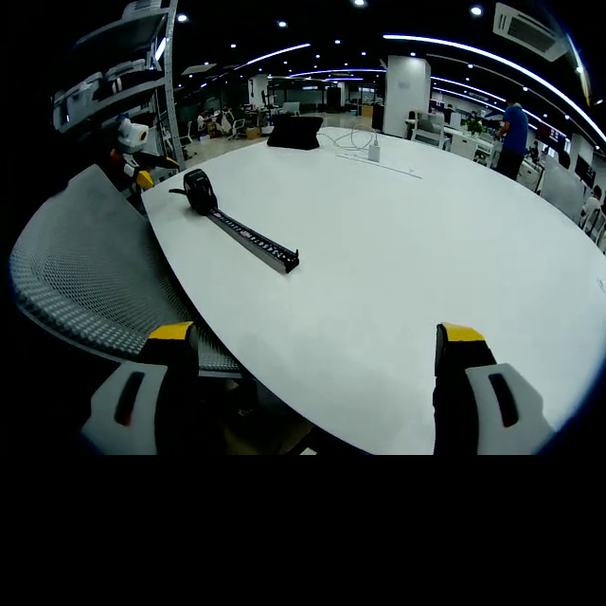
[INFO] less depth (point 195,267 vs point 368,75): Point 195,267
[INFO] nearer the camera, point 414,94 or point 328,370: Point 328,370
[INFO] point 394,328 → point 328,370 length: 83 millimetres
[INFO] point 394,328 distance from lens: 185 millimetres
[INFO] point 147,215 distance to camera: 398 millimetres
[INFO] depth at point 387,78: 3988 millimetres
